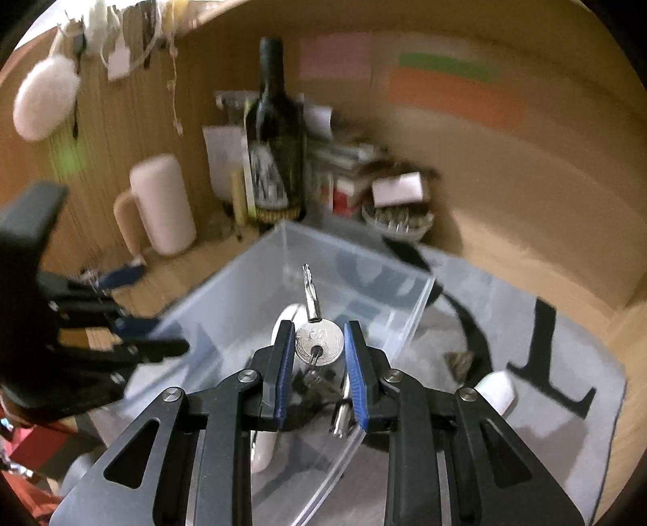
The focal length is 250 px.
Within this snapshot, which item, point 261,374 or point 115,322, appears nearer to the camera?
point 261,374

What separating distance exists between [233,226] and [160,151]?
0.189 meters

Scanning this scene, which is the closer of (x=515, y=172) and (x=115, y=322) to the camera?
(x=115, y=322)

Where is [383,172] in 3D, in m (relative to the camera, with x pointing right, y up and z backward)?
(0.090, 0.128, -0.310)

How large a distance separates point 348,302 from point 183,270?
245 mm

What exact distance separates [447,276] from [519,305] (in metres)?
0.118

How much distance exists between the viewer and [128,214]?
27.7cm

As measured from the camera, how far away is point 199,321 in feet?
0.640

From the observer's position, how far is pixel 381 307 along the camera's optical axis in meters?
0.254

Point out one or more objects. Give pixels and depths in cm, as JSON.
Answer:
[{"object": "key", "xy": [317, 340], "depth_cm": 12.1}]

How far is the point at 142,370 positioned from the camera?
0.652 ft

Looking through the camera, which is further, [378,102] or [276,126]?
[378,102]

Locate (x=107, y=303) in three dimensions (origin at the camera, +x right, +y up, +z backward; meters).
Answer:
(-0.160, -0.027, -0.141)

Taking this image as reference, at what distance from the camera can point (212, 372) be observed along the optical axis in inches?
8.29

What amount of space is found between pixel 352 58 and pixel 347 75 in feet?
0.106

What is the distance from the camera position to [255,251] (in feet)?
0.766

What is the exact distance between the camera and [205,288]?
0.632 ft

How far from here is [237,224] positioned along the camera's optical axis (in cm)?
42.1
